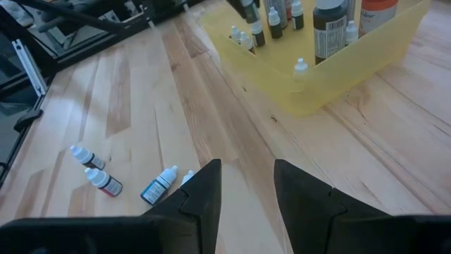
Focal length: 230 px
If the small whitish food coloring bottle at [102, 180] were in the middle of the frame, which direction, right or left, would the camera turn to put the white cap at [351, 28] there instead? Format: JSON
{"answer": "right"}

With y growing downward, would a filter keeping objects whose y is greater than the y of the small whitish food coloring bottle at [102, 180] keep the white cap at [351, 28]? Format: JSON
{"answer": "no"}

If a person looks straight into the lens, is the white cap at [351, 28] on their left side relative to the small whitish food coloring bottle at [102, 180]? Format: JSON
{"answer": "yes"}

